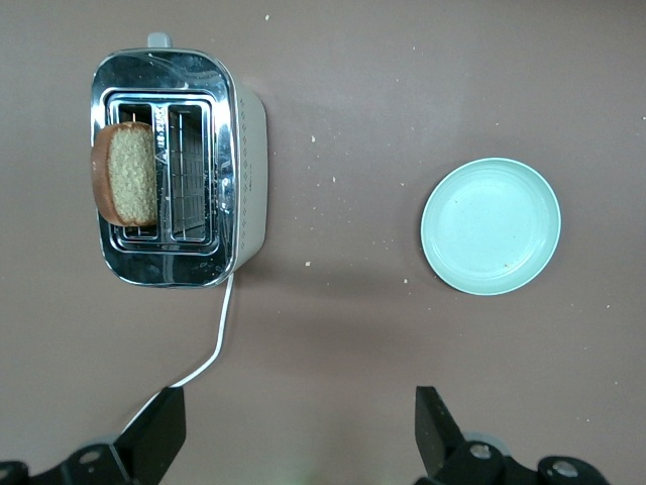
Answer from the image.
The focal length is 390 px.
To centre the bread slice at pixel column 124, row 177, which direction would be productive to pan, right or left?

left

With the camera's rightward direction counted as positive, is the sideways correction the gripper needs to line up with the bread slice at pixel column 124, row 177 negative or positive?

negative

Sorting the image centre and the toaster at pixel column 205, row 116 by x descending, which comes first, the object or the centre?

the centre

